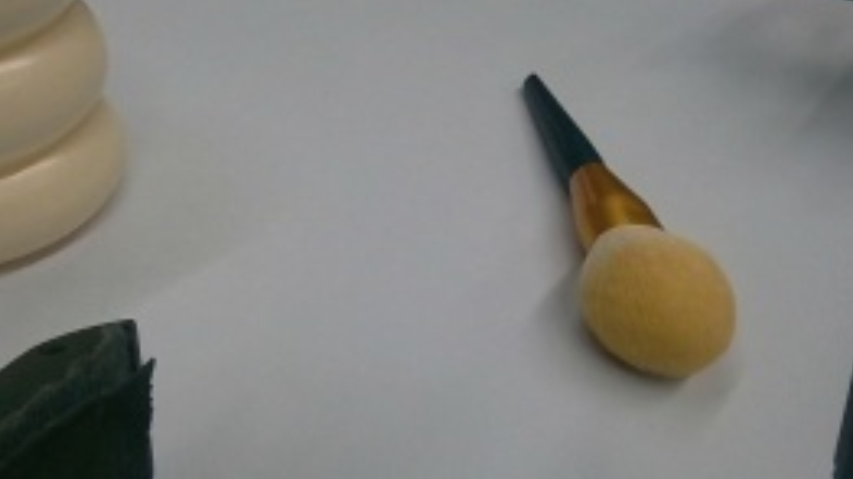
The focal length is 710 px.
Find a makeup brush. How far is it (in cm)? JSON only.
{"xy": [656, 298], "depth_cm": 20.5}
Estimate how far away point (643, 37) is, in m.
0.42
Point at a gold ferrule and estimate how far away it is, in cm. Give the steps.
Pixel: (610, 206)
Opposite edges: (574, 211), (633, 192)
Apparent size = sqrt((633 - 574)^2 + (211 - 192)^2) = 62 px
Real size ≈ 2.3 cm
Depth = focal length * real size / apparent size = 710 * 2.3 / 62 = 26.3 cm
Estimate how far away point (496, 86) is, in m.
0.35
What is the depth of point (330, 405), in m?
0.20
